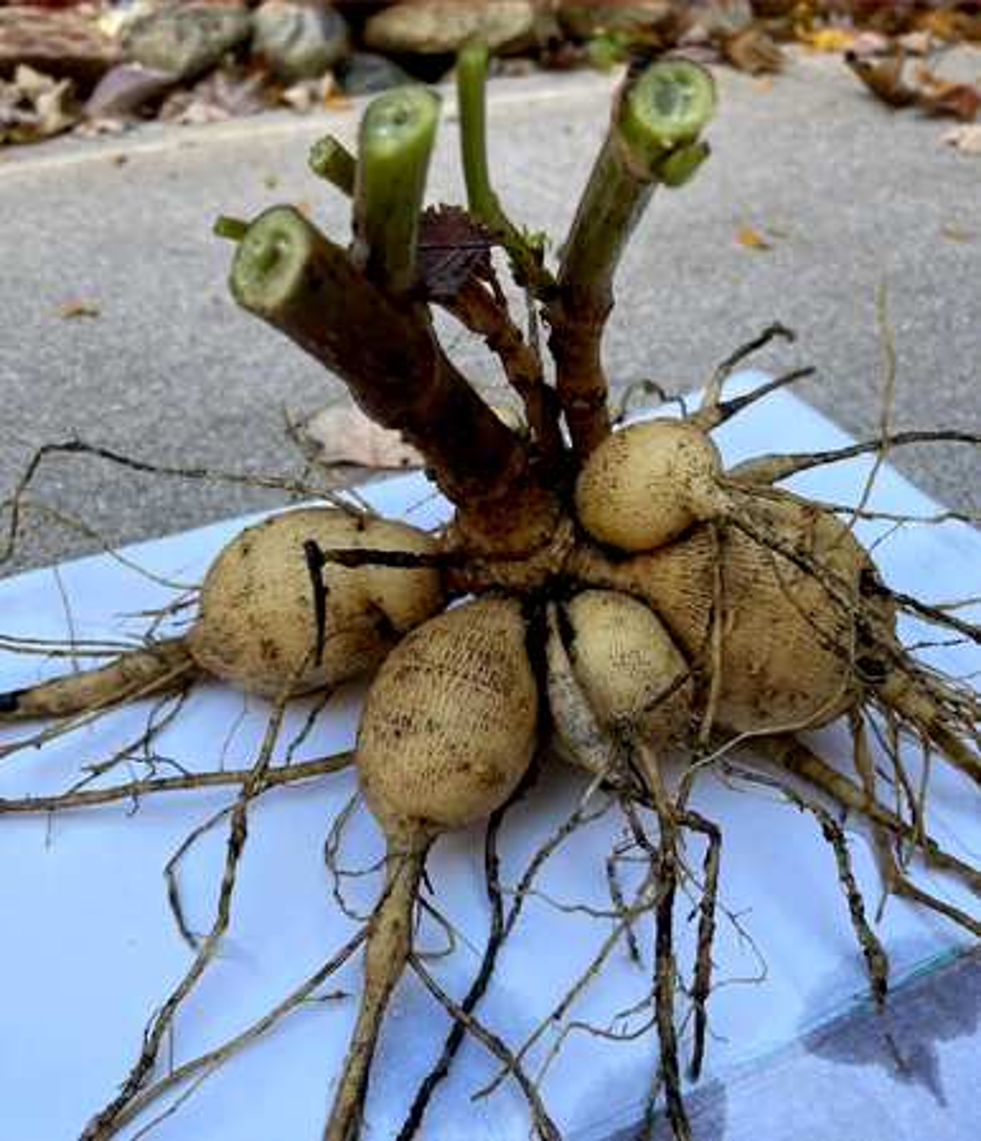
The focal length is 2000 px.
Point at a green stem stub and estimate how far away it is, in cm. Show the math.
Location: (392, 181)
Edge pixels: (382, 285), (405, 87)
Apparent size = √((405 - 382)² + (285 - 87)²) = 199 px
True size ≈ 4.9 cm
Depth = focal length × true size / apparent size = 2000 × 4.9 / 199 = 49.2 cm
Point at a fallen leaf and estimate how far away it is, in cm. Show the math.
Location: (354, 440)
Edge pixels: (298, 425), (420, 458)
Apparent size = √((420 - 298)² + (458 - 425)²) = 126 px
True size ≈ 5.7 cm
Depth = focal length × true size / apparent size = 2000 × 5.7 / 126 = 90.5 cm
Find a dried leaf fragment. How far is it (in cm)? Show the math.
Location: (451, 250)
Edge pixels: (443, 298), (458, 207)
Apparent size = √((458 - 443)² + (298 - 207)²) = 92 px
True size ≈ 2.5 cm
Depth = focal length × true size / apparent size = 2000 × 2.5 / 92 = 54.3 cm
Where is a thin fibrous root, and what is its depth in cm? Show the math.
Location: (207, 946)
Edge pixels: (105, 1139), (288, 682)
Apparent size = √((288 - 105)² + (1139 - 682)²) = 492 px
True size ≈ 13.0 cm
Depth = focal length × true size / apparent size = 2000 × 13.0 / 492 = 52.8 cm
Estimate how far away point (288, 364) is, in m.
1.030
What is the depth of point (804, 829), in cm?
60.5
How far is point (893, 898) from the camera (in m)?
0.581
